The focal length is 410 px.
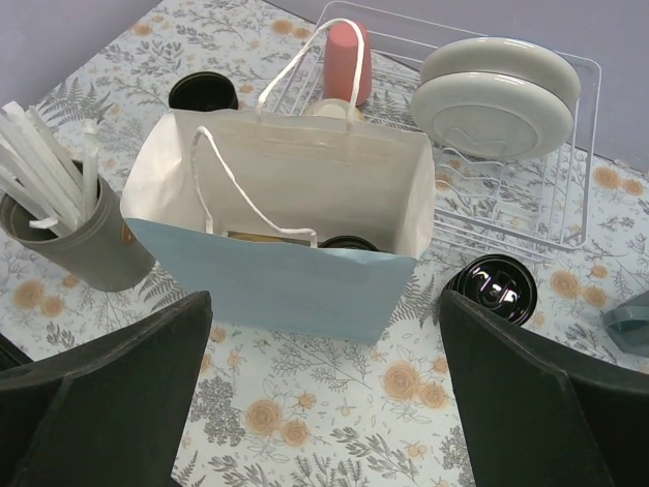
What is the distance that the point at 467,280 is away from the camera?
471 mm

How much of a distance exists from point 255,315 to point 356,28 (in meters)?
0.402

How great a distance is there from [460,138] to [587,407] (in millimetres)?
547

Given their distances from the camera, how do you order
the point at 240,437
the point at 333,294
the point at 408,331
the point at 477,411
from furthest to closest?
1. the point at 408,331
2. the point at 240,437
3. the point at 333,294
4. the point at 477,411

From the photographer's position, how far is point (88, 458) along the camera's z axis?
0.243 ft

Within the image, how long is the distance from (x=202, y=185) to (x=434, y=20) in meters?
0.483

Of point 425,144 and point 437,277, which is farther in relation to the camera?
point 437,277

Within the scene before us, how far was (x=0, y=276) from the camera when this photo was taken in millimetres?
554

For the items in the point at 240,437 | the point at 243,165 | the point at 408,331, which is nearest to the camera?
the point at 243,165

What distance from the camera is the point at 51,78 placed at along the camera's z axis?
2.345 feet

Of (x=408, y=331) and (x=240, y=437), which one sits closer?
(x=240, y=437)

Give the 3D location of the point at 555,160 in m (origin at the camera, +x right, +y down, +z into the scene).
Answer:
(0.361, -0.129, 0.630)

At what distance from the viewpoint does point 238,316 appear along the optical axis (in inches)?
19.23

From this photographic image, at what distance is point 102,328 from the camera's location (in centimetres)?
52.3

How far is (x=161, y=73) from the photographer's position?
0.709 m

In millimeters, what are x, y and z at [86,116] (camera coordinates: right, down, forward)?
(-393, -210, 670)

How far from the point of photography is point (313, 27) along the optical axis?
29.84 inches

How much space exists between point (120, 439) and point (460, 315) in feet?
0.317

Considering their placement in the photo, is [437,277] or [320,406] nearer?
[320,406]

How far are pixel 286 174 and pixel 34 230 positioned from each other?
0.303 metres

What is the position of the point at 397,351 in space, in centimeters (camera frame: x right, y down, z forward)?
(9.3, 13.6, 51.1)

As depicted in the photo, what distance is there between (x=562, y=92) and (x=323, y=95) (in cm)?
33.6

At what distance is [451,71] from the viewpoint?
50.9cm
